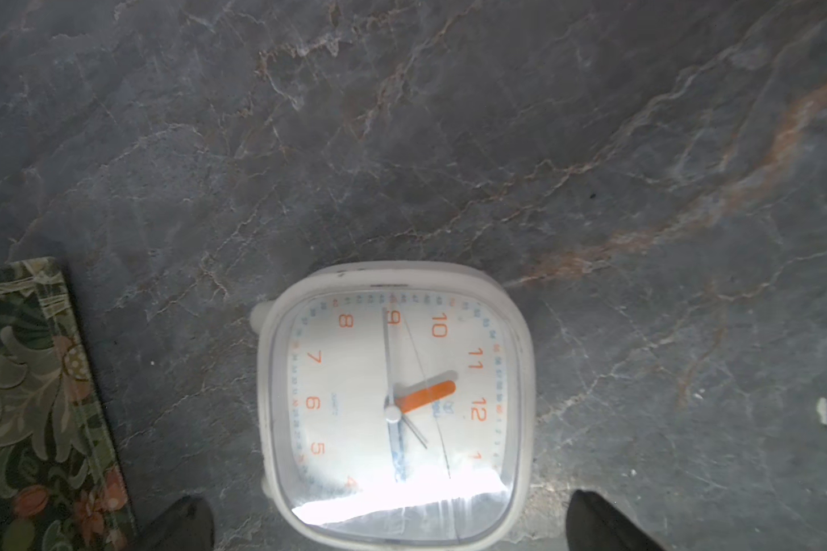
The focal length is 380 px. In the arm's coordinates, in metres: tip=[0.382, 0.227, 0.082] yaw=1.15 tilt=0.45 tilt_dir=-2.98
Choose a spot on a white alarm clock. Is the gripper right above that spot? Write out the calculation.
White alarm clock: pixel (395, 357)
Spot straight below the gripper: (421, 439)
Gap right in the picture ≈ -0.009 m
Gap up in the picture ≈ 0.027 m
Picture right, in the arm's axes = (cos(yaw), sin(yaw)) = (cos(1.15), sin(1.15)) = (0.408, 0.913)
Picture up, in the arm's axes = (-sin(yaw), cos(yaw)) = (-0.913, 0.408)
Move = gap right × picture right + gap up × picture up = -0.009 × (0.408, 0.913) + 0.027 × (-0.913, 0.408) = (-0.028, 0.003) m
New position = tip + move = (0.382, 0.227) + (-0.028, 0.003) = (0.354, 0.230) m
Distance to move = √((-0.028)² + 0.003²) = 0.028 m
Lined up (within 0.02 m)? 0.028 ≥ 0.02, so no
